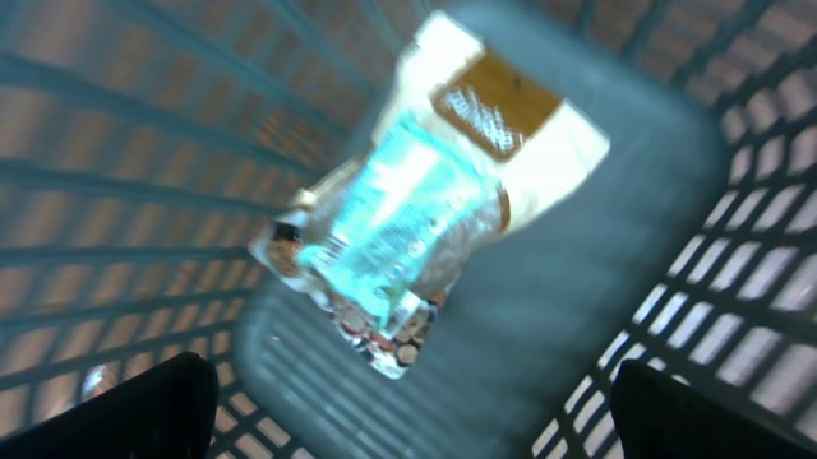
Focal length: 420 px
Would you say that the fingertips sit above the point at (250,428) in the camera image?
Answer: Yep.
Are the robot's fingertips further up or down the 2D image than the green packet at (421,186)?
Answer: Down.
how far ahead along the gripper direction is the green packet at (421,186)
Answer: 17.2 cm forward.
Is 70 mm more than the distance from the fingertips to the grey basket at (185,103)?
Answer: Nope.
